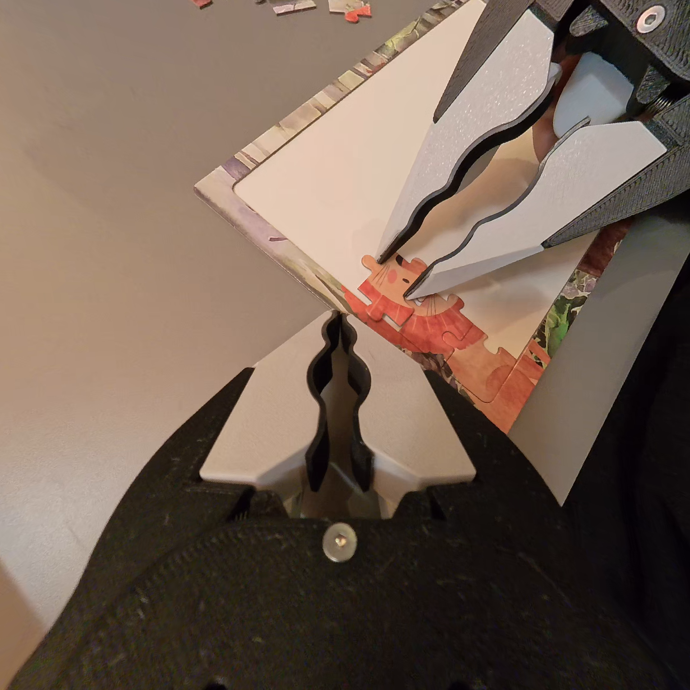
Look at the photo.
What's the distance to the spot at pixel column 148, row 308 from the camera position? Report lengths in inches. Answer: 5.7 in.
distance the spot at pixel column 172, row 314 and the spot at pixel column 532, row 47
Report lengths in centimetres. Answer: 18.2 cm.
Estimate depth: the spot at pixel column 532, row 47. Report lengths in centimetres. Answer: 10.2 cm.
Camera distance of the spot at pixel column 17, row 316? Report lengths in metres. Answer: 0.134 m.
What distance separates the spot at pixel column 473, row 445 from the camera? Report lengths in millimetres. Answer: 72 mm.
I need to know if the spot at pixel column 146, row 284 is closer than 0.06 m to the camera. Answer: No.
